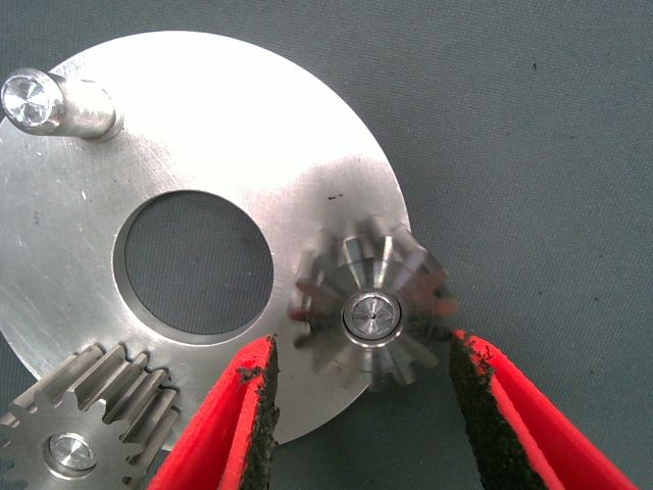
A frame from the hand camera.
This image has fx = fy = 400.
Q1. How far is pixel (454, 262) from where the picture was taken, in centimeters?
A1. around 12.6 centimeters

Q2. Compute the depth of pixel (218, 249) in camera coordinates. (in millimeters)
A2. around 124 millimeters

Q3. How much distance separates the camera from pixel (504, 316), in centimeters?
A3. around 13.0 centimeters

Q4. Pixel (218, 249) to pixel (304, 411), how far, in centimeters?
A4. around 6.2 centimeters

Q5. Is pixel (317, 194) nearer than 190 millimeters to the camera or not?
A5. yes

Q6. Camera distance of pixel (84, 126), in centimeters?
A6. around 9.8 centimeters

